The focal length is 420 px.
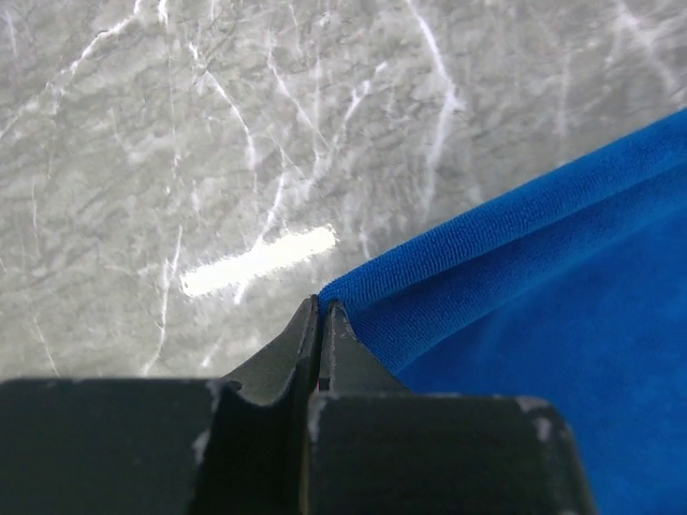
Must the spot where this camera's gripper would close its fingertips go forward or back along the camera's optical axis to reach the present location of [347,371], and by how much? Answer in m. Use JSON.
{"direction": "back", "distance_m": 0.065}

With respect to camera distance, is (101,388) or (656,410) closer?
(101,388)

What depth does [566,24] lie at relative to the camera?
245 millimetres

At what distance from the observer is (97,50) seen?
0.832 feet

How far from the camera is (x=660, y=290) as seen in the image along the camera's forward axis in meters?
0.227

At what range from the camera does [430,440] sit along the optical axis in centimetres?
3.1

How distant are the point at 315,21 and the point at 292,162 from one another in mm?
85

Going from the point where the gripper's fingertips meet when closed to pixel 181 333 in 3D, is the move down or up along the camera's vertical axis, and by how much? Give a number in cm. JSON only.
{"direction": "down", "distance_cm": 2.7}

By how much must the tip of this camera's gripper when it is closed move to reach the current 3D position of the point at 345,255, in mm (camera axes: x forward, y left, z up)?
(102, -8, 20)

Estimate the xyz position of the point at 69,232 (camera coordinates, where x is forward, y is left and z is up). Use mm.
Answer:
(256, 168, 17)

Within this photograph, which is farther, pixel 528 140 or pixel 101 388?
pixel 528 140

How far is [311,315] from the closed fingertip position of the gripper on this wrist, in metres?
0.024

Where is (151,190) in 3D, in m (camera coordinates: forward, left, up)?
(0.254, 0.115, 0.042)

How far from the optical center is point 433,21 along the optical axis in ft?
0.811

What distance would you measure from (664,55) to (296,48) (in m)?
0.216

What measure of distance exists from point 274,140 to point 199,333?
0.125m

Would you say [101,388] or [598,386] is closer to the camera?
[101,388]

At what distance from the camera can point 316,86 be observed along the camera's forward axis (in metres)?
0.250

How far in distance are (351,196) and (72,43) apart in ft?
0.640

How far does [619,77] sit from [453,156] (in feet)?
0.354

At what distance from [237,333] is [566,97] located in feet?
0.790

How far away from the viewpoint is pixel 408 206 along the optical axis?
0.819 ft

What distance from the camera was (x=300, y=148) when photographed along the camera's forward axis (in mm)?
251

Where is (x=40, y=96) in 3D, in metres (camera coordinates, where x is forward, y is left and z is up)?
(0.255, 0.185, 0.101)

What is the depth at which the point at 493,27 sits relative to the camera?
246mm
